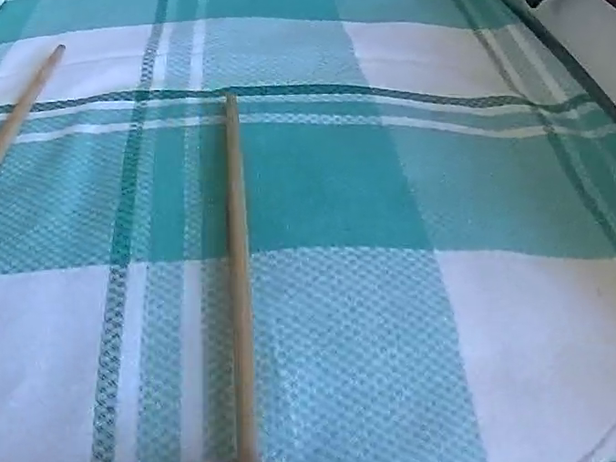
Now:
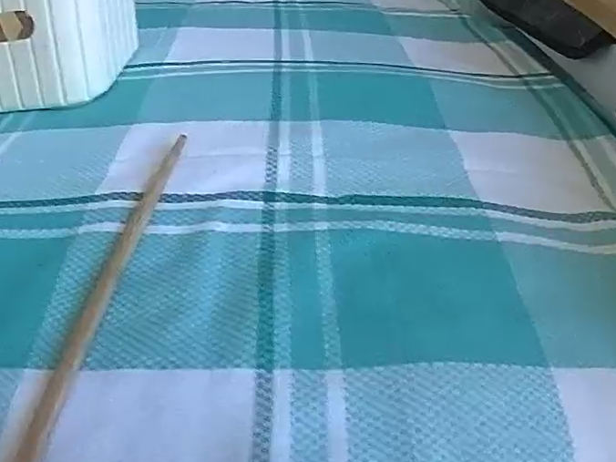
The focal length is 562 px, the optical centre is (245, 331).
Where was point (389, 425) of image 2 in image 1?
[248, 315]
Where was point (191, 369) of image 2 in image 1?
[47, 270]
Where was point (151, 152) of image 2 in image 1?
[30, 65]
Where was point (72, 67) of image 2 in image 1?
out of view
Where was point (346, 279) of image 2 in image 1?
[213, 169]
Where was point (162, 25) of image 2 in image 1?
out of view
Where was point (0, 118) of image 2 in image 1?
out of view
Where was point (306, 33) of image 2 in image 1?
out of view
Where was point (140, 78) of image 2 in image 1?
out of view
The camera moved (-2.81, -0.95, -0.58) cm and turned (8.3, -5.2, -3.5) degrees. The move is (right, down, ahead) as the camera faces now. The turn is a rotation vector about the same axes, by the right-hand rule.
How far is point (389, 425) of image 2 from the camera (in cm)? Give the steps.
Same point in image 1: (248, 315)
Lens distortion: small
With the camera's turn undone = (248, 315) rotated by (-8.3, 5.2, 3.5) degrees = (298, 399)
Parallax in x = 298 - 389 = -91 px
Pixels from centre = 298 - 245 = 53 px
Depth = (focal length * move right - pixels from centre * move ahead) / parallax = (562 * (-2.81) - 53 * (-0.58)) / (-91) = (-1579.22 - (-30.74)) / (-91) = -1548.48 / (-91) = 17.0 cm
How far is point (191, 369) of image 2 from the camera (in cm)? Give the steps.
Same point in image 1: (47, 270)
Lens distortion: too large to triangulate
Depth ~ 17.6 cm
